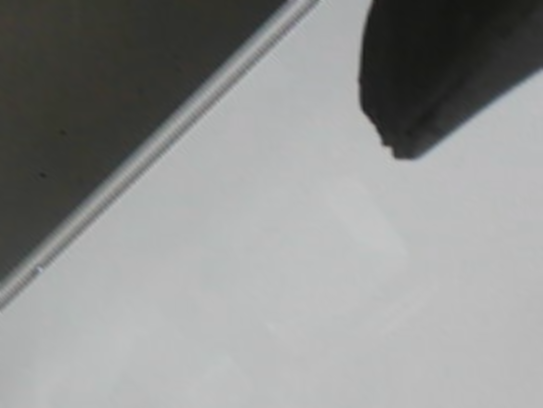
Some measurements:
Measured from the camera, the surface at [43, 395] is 43.0 cm away.
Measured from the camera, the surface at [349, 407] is 35.2 cm away.
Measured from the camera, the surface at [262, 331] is 39.0 cm away.
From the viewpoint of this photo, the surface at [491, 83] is 9.6 cm away.
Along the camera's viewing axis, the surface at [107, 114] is 115.1 cm out.
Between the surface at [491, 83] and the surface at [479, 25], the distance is 1.0 cm.
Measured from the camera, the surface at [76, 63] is 112.3 cm away.
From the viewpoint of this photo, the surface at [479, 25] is 8.8 cm away.
